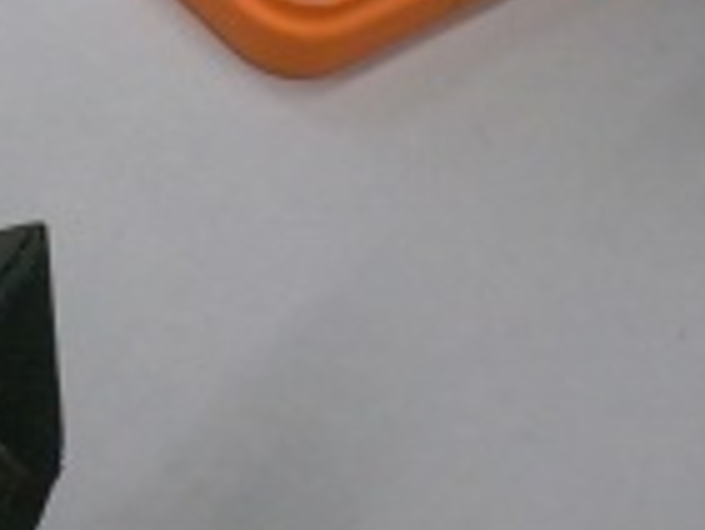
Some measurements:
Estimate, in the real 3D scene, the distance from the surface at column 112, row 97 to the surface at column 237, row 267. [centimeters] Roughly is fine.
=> around 4 centimeters
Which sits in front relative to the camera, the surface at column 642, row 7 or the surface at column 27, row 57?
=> the surface at column 27, row 57
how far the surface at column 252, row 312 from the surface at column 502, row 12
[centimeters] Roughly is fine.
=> around 10 centimeters
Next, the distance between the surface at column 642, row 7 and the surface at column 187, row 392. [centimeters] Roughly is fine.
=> around 15 centimeters
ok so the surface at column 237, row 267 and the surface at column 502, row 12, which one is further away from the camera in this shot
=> the surface at column 502, row 12
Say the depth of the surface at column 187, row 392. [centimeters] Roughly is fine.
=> around 17 centimeters
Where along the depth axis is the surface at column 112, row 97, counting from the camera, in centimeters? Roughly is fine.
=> around 20 centimeters
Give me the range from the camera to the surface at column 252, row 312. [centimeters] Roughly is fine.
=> around 18 centimeters
